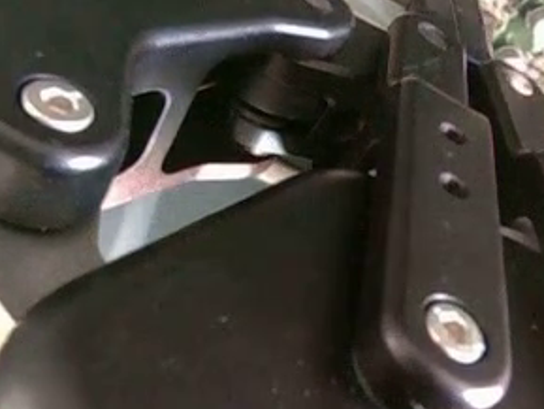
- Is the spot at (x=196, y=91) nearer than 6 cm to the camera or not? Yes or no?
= No.
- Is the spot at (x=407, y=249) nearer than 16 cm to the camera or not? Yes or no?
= Yes.
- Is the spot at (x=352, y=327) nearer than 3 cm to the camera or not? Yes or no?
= No.
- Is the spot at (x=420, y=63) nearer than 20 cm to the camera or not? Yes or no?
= Yes.
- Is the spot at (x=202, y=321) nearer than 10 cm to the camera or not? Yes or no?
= Yes.
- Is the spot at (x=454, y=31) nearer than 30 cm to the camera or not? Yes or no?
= Yes.
